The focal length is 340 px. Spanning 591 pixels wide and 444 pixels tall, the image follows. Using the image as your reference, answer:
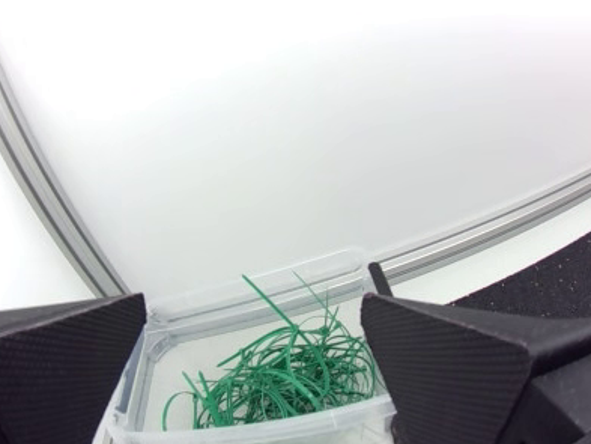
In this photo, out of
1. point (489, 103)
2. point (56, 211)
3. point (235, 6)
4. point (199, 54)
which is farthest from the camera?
point (489, 103)

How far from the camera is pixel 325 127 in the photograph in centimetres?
43.0

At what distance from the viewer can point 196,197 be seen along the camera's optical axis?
17.99 inches

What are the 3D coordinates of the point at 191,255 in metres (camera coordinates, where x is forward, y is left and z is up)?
(0.507, 0.159, -0.052)

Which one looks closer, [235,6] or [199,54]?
[235,6]

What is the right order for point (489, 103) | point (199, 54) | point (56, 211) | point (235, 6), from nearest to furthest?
point (235, 6) → point (199, 54) → point (56, 211) → point (489, 103)

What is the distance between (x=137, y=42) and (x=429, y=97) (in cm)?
38.5

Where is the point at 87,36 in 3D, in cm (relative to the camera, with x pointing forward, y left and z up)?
(31.6, 24.8, 22.9)

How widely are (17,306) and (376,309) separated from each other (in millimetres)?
426

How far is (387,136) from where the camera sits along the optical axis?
44.7 centimetres

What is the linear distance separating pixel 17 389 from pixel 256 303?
1.648ft

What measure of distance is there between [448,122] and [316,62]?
0.213 m

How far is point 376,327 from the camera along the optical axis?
0.084m

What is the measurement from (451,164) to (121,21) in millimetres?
500

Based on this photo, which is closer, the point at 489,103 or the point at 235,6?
the point at 235,6

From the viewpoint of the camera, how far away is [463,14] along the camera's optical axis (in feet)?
1.188

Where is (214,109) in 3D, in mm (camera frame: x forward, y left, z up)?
(396, 98, 140)

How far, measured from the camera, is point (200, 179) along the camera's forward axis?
44.4 cm

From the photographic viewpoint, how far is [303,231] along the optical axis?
20.07 inches

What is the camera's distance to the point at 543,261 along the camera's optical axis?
0.437 m

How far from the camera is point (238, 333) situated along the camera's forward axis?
0.529 m

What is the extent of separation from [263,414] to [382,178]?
35.1cm

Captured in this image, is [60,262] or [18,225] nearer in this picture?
[18,225]
